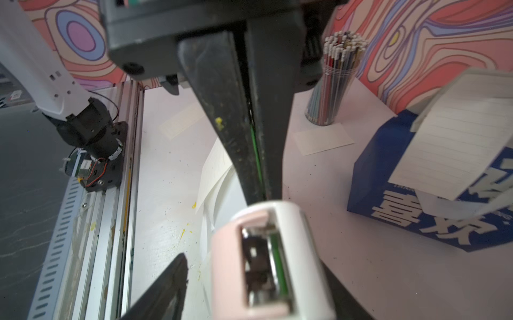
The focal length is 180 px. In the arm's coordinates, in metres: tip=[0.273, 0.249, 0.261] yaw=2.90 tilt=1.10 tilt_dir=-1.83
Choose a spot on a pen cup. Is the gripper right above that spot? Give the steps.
Pen cup: pixel (333, 91)
Going straight down, the gripper lands at: (245, 289)
Gap right in the picture ≈ 0.199 m
Gap up in the picture ≈ 0.353 m
Picture right, in the arm's axes = (cos(yaw), sin(yaw)) = (cos(2.90), sin(2.90)) = (-0.971, 0.239)
Picture up, in the arm's axes = (-sin(yaw), cos(yaw)) = (-0.239, -0.971)
Move = gap right * picture right + gap up * picture up = 0.199 * (-0.971, 0.239) + 0.353 * (-0.239, -0.971) = (-0.278, -0.295) m
Target = tip + move = (0.273, 0.249) + (-0.278, -0.295) = (-0.005, -0.046) m
Length of the move = sqrt((-0.278)^2 + (-0.295)^2) = 0.405 m
Lined up (within 0.02 m)? 0.405 >= 0.02, so no
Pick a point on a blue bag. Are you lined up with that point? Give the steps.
Blue bag: pixel (416, 210)
Going straight down, the gripper lands at: (245, 289)
Gap right in the picture ≈ 0.274 m
Gap up in the picture ≈ 0.095 m
Picture right, in the arm's axes = (cos(yaw), sin(yaw)) = (cos(2.90), sin(2.90)) = (-0.971, 0.239)
Picture up, in the arm's axes = (-sin(yaw), cos(yaw)) = (-0.239, -0.971)
Move = gap right * picture right + gap up * picture up = 0.274 * (-0.971, 0.239) + 0.095 * (-0.239, -0.971) = (-0.289, -0.027) m
Target = tip + move = (0.273, 0.249) + (-0.289, -0.027) = (-0.016, 0.222) m
Length of the move = sqrt((-0.289)^2 + (-0.027)^2) = 0.290 m
Lined up (within 0.02 m)? 0.290 >= 0.02, so no
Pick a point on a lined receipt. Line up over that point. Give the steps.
Lined receipt: pixel (455, 144)
Going straight down, the gripper lands at: (245, 289)
Gap right in the picture ≈ 0.233 m
Gap up in the picture ≈ 0.118 m
Picture right, in the arm's axes = (cos(yaw), sin(yaw)) = (cos(2.90), sin(2.90)) = (-0.971, 0.239)
Picture up, in the arm's axes = (-sin(yaw), cos(yaw)) = (-0.239, -0.971)
Move = gap right * picture right + gap up * picture up = 0.233 * (-0.971, 0.239) + 0.118 * (-0.239, -0.971) = (-0.254, -0.059) m
Target = tip + move = (0.273, 0.249) + (-0.254, -0.059) = (0.019, 0.190) m
Length of the move = sqrt((-0.254)^2 + (-0.059)^2) = 0.261 m
Already lined up (within 0.02 m)? 0.261 >= 0.02, so no
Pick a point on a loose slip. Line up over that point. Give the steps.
Loose slip: pixel (324, 141)
Going straight down, the gripper lands at: (245, 289)
Gap right in the picture ≈ 0.202 m
Gap up in the picture ≈ 0.298 m
Picture right, in the arm's axes = (cos(yaw), sin(yaw)) = (cos(2.90), sin(2.90)) = (-0.971, 0.239)
Picture up, in the arm's axes = (-sin(yaw), cos(yaw)) = (-0.239, -0.971)
Move = gap right * picture right + gap up * picture up = 0.202 * (-0.971, 0.239) + 0.298 * (-0.239, -0.971) = (-0.267, -0.241) m
Target = tip + move = (0.273, 0.249) + (-0.267, -0.241) = (0.006, 0.008) m
Length of the move = sqrt((-0.267)^2 + (-0.241)^2) = 0.360 m
Already lined up (within 0.02 m)? 0.360 >= 0.02, so no
